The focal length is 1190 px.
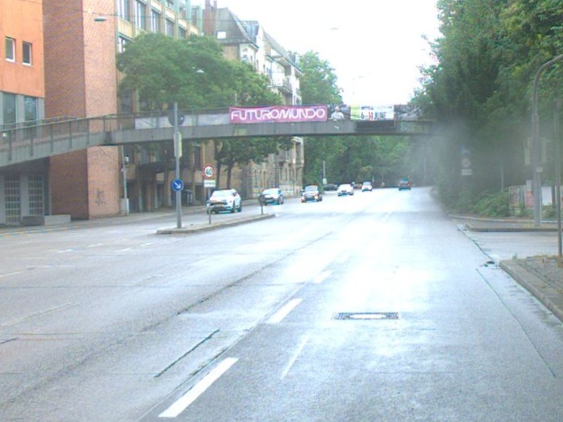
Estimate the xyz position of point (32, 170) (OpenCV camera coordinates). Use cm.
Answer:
(-1455, -226, 7224)

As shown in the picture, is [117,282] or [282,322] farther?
[117,282]

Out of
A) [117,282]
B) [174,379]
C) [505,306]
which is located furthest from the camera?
[117,282]

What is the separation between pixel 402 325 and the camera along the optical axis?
13.3m

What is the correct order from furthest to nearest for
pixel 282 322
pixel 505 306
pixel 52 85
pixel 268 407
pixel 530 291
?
1. pixel 52 85
2. pixel 530 291
3. pixel 505 306
4. pixel 282 322
5. pixel 268 407

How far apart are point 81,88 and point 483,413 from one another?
2887 inches

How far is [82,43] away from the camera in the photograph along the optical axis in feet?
260

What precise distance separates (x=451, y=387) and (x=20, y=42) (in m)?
64.9

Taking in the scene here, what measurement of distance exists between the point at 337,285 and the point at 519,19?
54.2 meters

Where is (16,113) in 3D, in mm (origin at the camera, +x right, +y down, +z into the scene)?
(-15158, -5362, 70947)

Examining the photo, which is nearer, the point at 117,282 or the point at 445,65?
the point at 117,282

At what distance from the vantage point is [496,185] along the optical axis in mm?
61751

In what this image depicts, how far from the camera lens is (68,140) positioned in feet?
227

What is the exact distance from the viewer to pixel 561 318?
535 inches

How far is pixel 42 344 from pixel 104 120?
63102 mm

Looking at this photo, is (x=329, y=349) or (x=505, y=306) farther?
(x=505, y=306)

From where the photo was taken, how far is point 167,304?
1682cm

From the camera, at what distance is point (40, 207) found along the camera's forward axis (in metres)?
73.5

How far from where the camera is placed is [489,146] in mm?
61929

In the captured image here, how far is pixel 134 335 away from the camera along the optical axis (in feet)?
42.9

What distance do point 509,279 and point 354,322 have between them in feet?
21.0

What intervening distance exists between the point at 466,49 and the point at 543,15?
5.68 m

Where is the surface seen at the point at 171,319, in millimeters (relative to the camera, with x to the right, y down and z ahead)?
(-1319, 1254, 14785)
